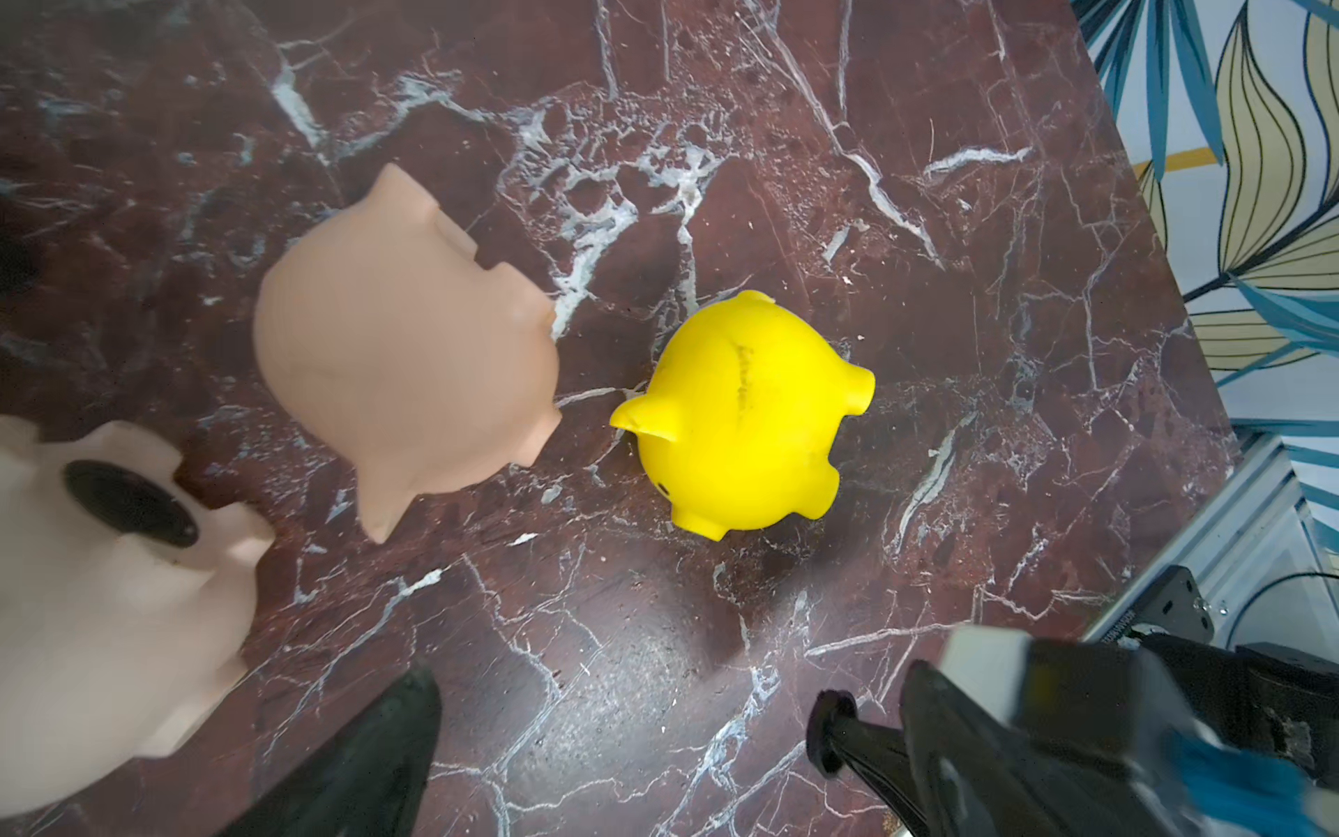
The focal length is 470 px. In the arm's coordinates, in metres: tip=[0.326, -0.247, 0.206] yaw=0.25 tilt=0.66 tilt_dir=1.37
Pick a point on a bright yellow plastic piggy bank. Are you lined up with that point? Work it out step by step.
Bright yellow plastic piggy bank: at (746, 402)
Going straight down, the gripper lands at: (564, 547)
Offset right in the picture ≈ 0.067 m
Offset up in the picture ≈ 0.069 m
Picture right, in the arm's axes = (cos(yaw), sin(yaw)) = (cos(0.25), sin(0.25)) = (0.969, 0.247)
Picture up, in the arm's axes = (-sin(yaw), cos(yaw)) = (-0.247, 0.969)
Move = offset right · picture right + offset up · picture up = 0.067 · (0.969, 0.247) + 0.069 · (-0.247, 0.969) = (0.048, 0.083) m
New position = tip + move = (0.326, -0.247) + (0.048, 0.083) = (0.374, -0.164) m
Distance to move = √(0.048² + 0.083²) = 0.096 m
Lined up (within 0.02 m)? 0.096 ≥ 0.02, so no
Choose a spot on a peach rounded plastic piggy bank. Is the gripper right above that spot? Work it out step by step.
Peach rounded plastic piggy bank: at (406, 353)
Going straight down, the gripper lands at: (564, 547)
Offset right in the picture ≈ -0.067 m
Offset up in the picture ≈ 0.079 m
Picture right, in the arm's axes = (cos(yaw), sin(yaw)) = (cos(0.25), sin(0.25)) = (0.969, 0.247)
Picture up, in the arm's axes = (-sin(yaw), cos(yaw)) = (-0.247, 0.969)
Move = offset right · picture right + offset up · picture up = -0.067 · (0.969, 0.247) + 0.079 · (-0.247, 0.969) = (-0.084, 0.060) m
New position = tip + move = (0.326, -0.247) + (-0.084, 0.060) = (0.242, -0.187) m
Distance to move = √((-0.084)² + 0.060²) = 0.103 m
Lined up (within 0.02 m)? 0.103 ≥ 0.02, so no
